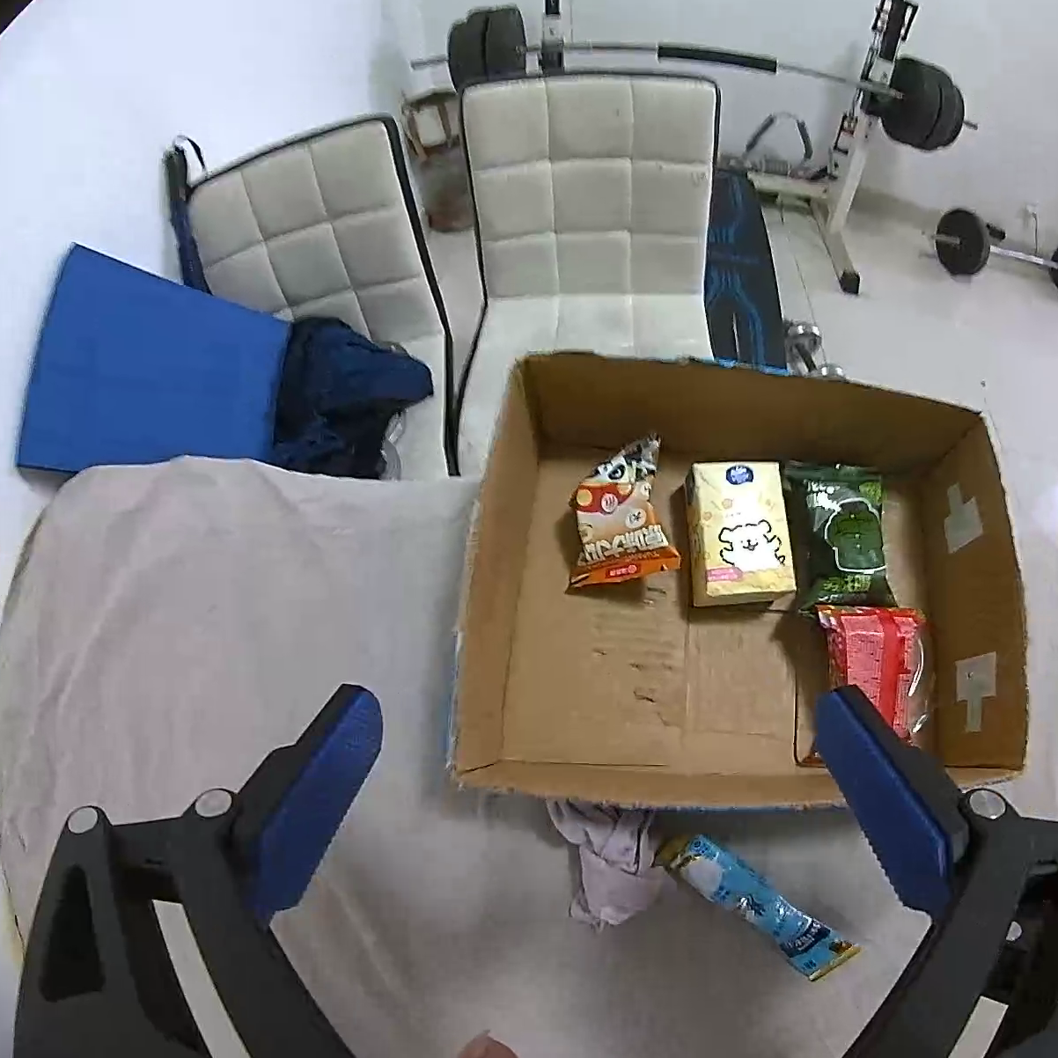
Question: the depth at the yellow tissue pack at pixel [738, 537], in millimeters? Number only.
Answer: 338

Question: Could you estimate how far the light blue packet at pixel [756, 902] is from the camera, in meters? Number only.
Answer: 0.274

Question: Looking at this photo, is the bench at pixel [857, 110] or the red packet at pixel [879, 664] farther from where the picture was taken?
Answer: bench

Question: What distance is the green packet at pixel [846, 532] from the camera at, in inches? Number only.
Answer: 13.4

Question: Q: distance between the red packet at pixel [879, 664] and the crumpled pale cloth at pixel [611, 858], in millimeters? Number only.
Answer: 211

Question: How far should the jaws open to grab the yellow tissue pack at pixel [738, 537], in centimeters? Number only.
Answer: 6.6

